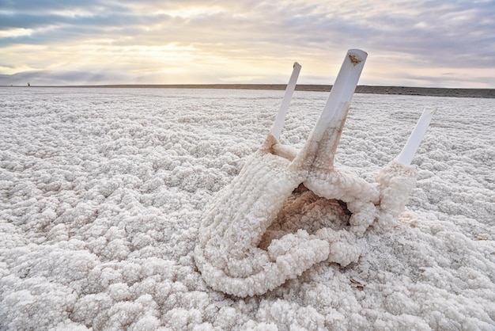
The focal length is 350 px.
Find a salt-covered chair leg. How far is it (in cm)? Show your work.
Position in the image: (332, 116)
Edges: (310, 169), (359, 51)
Span in the image = √((359 - 310)² + (169 - 51)²) = 128 px
Physical span ≈ 36.0 cm
Distance from the camera = focal length · physical span / span in the image = 350 · 36.0 / 128 = 98.4 cm
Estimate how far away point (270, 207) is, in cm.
101.2
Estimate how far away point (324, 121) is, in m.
1.00
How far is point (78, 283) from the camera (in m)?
1.01
